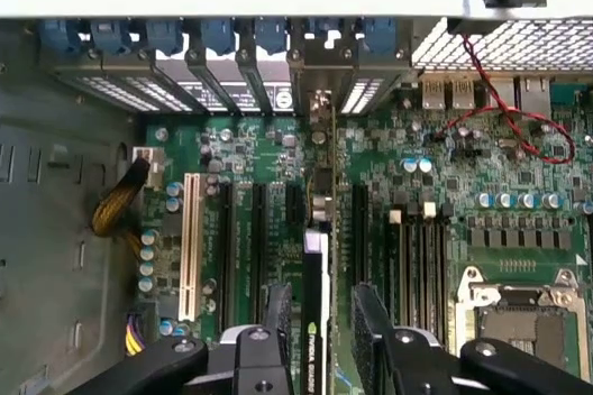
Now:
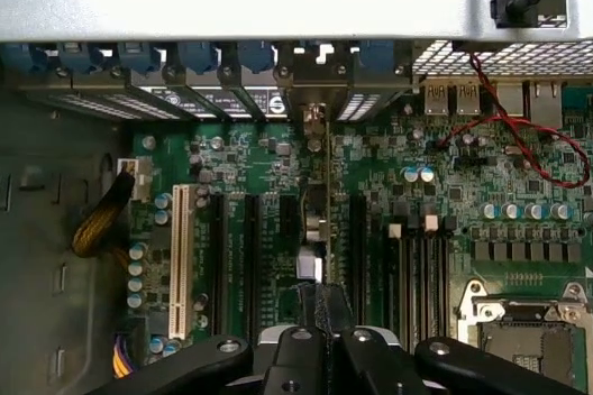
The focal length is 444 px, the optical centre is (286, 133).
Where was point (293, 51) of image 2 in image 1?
[304, 36]
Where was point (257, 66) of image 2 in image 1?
[272, 48]
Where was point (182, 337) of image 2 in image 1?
[191, 319]
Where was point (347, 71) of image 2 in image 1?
[353, 55]
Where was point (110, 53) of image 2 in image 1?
[137, 37]
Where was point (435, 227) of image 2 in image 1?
[433, 213]
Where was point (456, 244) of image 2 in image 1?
[453, 231]
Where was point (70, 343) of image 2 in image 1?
[86, 319]
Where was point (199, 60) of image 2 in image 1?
[219, 42]
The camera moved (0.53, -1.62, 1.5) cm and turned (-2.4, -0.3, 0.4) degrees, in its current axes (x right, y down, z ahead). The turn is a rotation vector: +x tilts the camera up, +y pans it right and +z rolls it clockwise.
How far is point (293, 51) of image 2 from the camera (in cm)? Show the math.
Same point in image 1: (304, 36)
Lens distortion: small
Without the rotation = (304, 36) rotated by (2.4, 0.3, -0.4) degrees = (306, 16)
Shift in y = 16 - 51 = -35 px
Pixels from centre = 16 - 133 = -117 px
Depth = (focal length * move down - pixels from centre * move ahead) / shift = (444 * (-1.62) - (-117) * 1.5) / (-35) = (-719.28 - (-175.5)) / (-35) = -543.78 / (-35) = 15.5 cm
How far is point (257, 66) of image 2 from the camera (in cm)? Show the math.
Same point in image 1: (272, 48)
Lens distortion: small
Without the rotation = (272, 48) rotated by (2.4, 0.3, -0.4) degrees = (274, 29)
Shift in y = 29 - 66 = -37 px
Pixels from centre = 29 - 133 = -104 px
Depth = (focal length * move down - pixels from centre * move ahead) / shift = (444 * (-1.62) - (-104) * 1.5) / (-37) = (-719.28 - (-156)) / (-37) = -563.28 / (-37) = 15.2 cm
